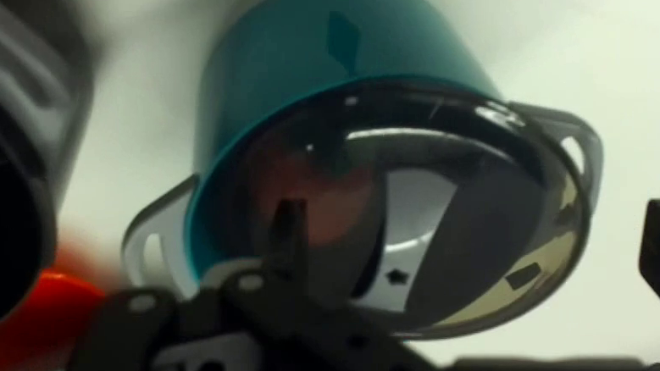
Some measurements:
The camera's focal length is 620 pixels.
Prompt: What's the spatial distance between the squat teal-blue pot at (302, 52) and the surface at (606, 82)?
1. 0.04m
2. 0.02m
3. 0.17m
4. 0.08m
Response: 3

Prompt: How far is the surface at (97, 337) from me, looking through this camera?
1. 0.05m
2. 0.10m
Response: 2

Prompt: what is distance between the surface at (77, 298) and the surface at (71, 119)
1. 0.09m
2. 0.30m
3. 0.16m
Response: 3

Prompt: Depth to the surface at (71, 119), please.
1. 0.16m
2. 0.38m
3. 0.24m
Response: 1

Prompt: Please tell me whether the squat teal-blue pot at (302, 52) or the surface at (142, 346) is farther from the camera.
1. the surface at (142, 346)
2. the squat teal-blue pot at (302, 52)
Response: 2

Prompt: Which is nearest the camera out of the surface at (606, 82) and the surface at (258, 352)?
1. the surface at (258, 352)
2. the surface at (606, 82)
Response: 1

Prompt: Work out how far the surface at (260, 305) is from the camera's viewpoint.
1. 0.06m
2. 0.11m
Response: 2

